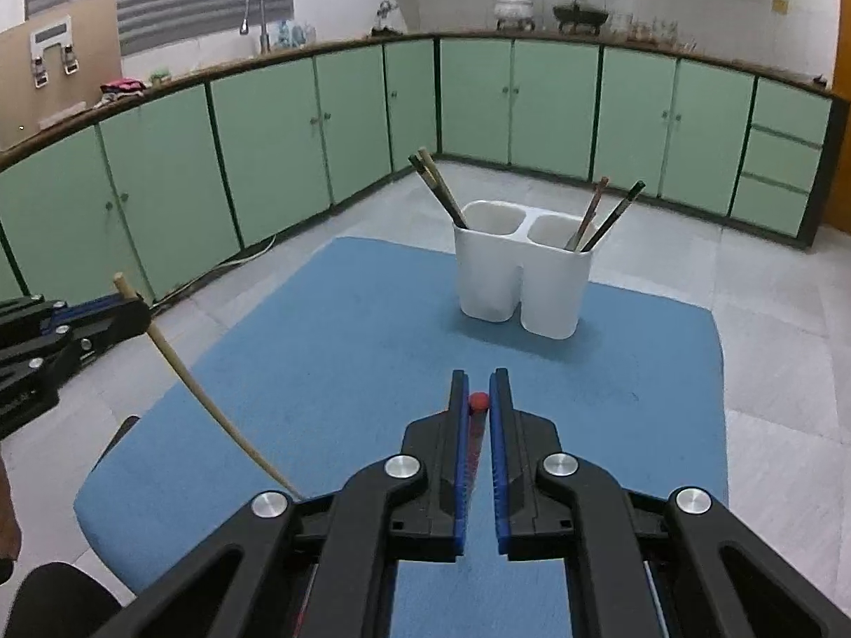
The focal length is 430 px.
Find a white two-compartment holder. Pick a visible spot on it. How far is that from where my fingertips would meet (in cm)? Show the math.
Where the fingertips would meet: pixel (481, 390), depth ≈ 12.9 cm
White two-compartment holder: pixel (510, 251), depth ≈ 44.3 cm
Forward = object depth − fingertip depth = 44.3 − 12.9 = 31.4 cm
Right of the fingertips ≈ 3.3 cm
Down from the fingertips ≈ -5.7 cm
Straight-line distance = √(forward² + right² + down²) = √(31.4² + 3.3² + (-5.7)²) = 32.1 cm
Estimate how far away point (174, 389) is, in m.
0.395
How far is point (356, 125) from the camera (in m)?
1.888
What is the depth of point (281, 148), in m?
1.561
